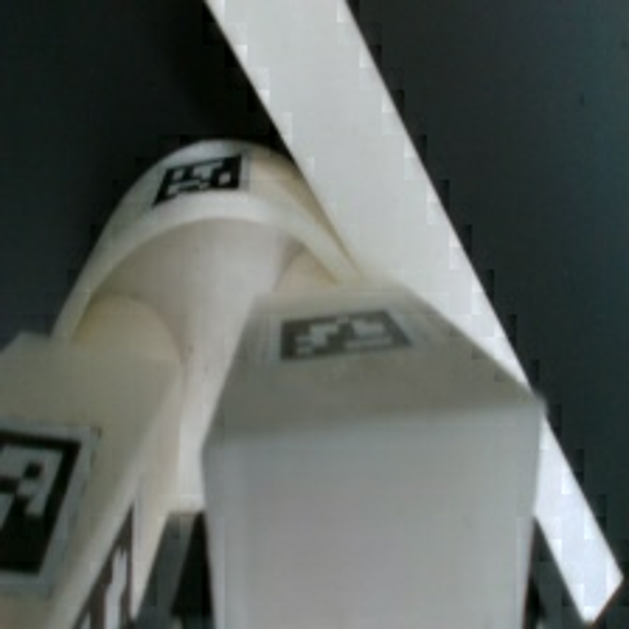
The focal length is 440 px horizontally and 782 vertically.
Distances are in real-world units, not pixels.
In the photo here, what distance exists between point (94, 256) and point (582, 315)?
155 millimetres

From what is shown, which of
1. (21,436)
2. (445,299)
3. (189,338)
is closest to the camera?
(21,436)

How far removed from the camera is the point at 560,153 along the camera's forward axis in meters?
0.140

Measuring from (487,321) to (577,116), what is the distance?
55 mm

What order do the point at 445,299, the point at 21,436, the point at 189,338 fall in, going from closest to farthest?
the point at 21,436 → the point at 445,299 → the point at 189,338

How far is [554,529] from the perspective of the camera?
0.454 feet

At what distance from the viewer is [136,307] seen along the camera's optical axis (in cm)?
12.6

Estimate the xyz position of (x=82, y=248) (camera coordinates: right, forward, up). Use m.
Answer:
(-0.067, 0.127, 0.010)

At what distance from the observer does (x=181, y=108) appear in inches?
4.76

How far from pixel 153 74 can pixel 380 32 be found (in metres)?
0.062

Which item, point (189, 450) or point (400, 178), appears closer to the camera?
point (400, 178)

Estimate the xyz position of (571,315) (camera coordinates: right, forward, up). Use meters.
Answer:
(0.088, 0.156, -0.001)

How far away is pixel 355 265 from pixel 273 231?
3.1 cm

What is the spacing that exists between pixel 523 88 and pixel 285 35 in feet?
0.263

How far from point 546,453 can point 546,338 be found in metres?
0.035

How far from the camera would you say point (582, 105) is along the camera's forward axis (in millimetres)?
137

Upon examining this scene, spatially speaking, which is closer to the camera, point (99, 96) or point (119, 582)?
point (119, 582)

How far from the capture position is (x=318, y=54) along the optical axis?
0.093 metres

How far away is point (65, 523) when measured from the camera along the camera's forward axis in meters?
0.079

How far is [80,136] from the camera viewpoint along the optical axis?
0.392ft

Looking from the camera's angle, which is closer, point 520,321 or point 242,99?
point 242,99

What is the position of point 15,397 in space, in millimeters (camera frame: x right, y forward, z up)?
(-64, 93, -10)

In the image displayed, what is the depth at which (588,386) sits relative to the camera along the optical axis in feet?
0.538
